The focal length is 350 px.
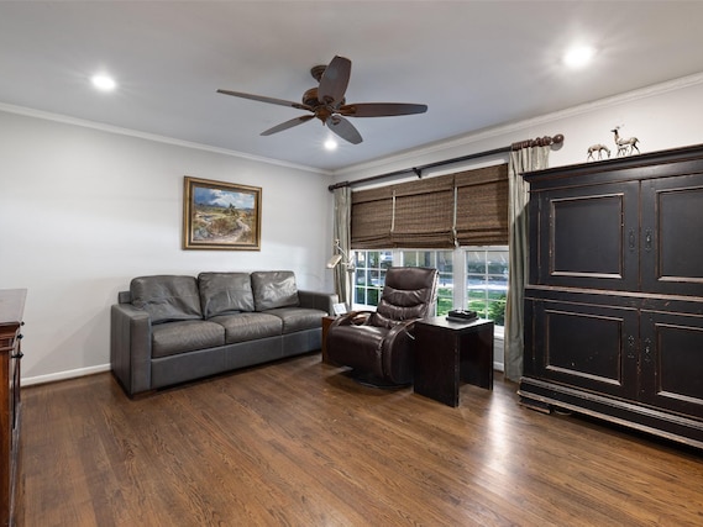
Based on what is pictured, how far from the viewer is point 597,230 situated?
99.1 inches

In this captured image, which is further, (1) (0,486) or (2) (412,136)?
(2) (412,136)

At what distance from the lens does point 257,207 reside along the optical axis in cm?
470

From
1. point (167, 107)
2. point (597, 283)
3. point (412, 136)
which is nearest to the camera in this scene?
point (597, 283)

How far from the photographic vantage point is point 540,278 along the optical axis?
278 cm

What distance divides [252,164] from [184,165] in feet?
2.86

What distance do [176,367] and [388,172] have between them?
11.0ft

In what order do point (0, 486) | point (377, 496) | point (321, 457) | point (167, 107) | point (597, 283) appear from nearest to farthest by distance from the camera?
point (0, 486)
point (377, 496)
point (321, 457)
point (597, 283)
point (167, 107)

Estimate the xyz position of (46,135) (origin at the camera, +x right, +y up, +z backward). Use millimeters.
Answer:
(-2843, 1197, -3270)

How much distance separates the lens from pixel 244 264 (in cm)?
464

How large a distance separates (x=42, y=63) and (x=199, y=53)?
1.14 metres

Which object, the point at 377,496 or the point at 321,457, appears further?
the point at 321,457

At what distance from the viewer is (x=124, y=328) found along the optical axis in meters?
3.04

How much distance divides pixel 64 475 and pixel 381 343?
220cm

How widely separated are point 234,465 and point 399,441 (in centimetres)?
102

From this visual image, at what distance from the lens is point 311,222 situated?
5370 millimetres

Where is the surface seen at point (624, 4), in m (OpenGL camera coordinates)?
(1.41, 1.34, -1.82)

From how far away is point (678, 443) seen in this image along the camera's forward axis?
2.23m

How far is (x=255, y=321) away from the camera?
3692 millimetres

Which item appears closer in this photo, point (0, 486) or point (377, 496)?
point (0, 486)

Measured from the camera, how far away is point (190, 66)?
246cm

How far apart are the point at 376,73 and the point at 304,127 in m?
1.25

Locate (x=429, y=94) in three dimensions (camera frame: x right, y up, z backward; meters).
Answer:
(0.63, 1.36, -2.83)
